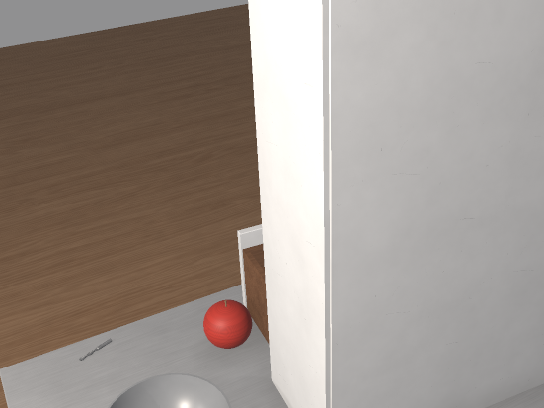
Prompt: Can you tell how far the spot at pixel (255,340) is from the camera?
A. 107.5 centimeters
B. 164.5 centimeters
Response: A

Prompt: Distance of the spot at pixel (334,396) from the lens?
A. 80.1 centimeters
B. 37.7 centimeters
C. 116.7 centimeters
D. 55.0 centimeters
Response: A

Prompt: camera to the spot at pixel (345,385) distance pls
A. 403.6 centimeters
B. 235.3 centimeters
C. 80.0 centimeters
D. 137.2 centimeters
Response: C

Prompt: I want to know how far the spot at pixel (357,14) is from the camera.
A. 58.3 centimeters
B. 126.7 centimeters
C. 26.8 centimeters
D. 12.3 centimeters
Response: A

Prompt: From where the camera stands, is the spot at pixel (53,386) or the spot at pixel (279,300) closer?
A. the spot at pixel (53,386)
B. the spot at pixel (279,300)
Response: B

Prompt: The spot at pixel (260,382) is how far from the camera?
A. 457.3 centimeters
B. 165.6 centimeters
C. 275.2 centimeters
D. 99.7 centimeters
Response: D

Prompt: If you stretched a string from the spot at pixel (53,386) straight to the spot at pixel (357,14), how long would it be?
A. 129.3 centimeters
B. 72.3 centimeters
C. 231.1 centimeters
D. 40.4 centimeters
Response: B

